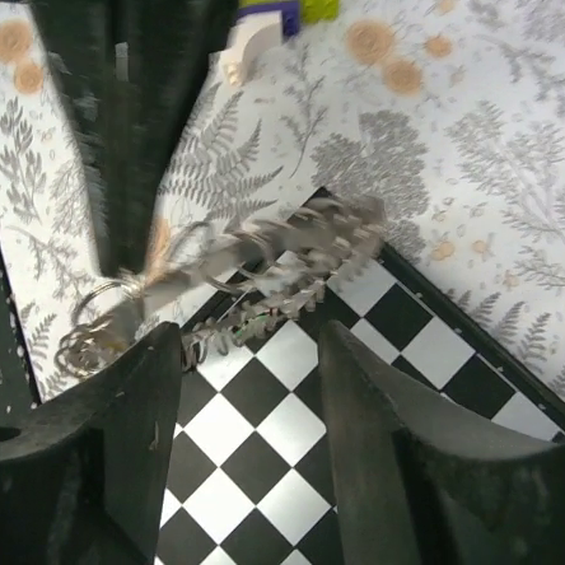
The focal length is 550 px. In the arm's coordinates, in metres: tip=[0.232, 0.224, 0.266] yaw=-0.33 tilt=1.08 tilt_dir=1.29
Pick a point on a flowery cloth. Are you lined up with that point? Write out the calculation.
Flowery cloth: pixel (537, 94)
Spot straight below the gripper: (282, 361)
Offset right in the image ≈ 0.200 m
Offset up in the image ≈ 0.203 m
Image right, in the arm's axes = (cos(yaw), sin(yaw)) = (cos(-0.33), sin(-0.33)) = (0.946, -0.324)
Image up, in the arm's axes = (-sin(yaw), cos(yaw)) = (0.324, 0.946)
Move = offset right × image right + offset up × image up = 0.200 × (0.946, -0.324) + 0.203 × (0.324, 0.946) = (0.255, 0.127) m
Target = tip + move = (0.232, 0.224) + (0.255, 0.127) = (0.487, 0.351) m
Distance to move = √(0.255² + 0.127²) = 0.285 m
Lined up (within 0.02 m)? 0.285 ≥ 0.02, so no
